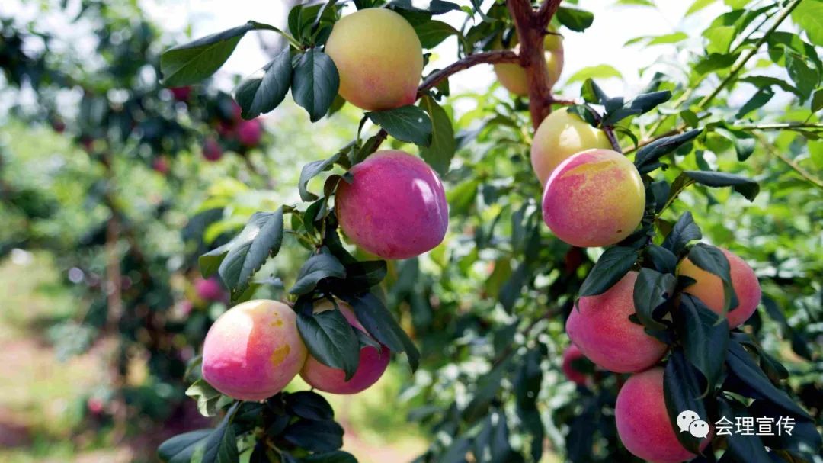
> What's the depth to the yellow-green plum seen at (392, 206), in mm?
Approx. 363 mm.
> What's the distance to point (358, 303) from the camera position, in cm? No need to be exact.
Approx. 37 cm.
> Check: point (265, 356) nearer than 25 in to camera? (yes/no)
Yes.
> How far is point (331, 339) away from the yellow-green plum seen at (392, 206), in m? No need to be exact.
Approx. 0.07 m.
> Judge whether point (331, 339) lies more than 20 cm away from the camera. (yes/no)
Yes.
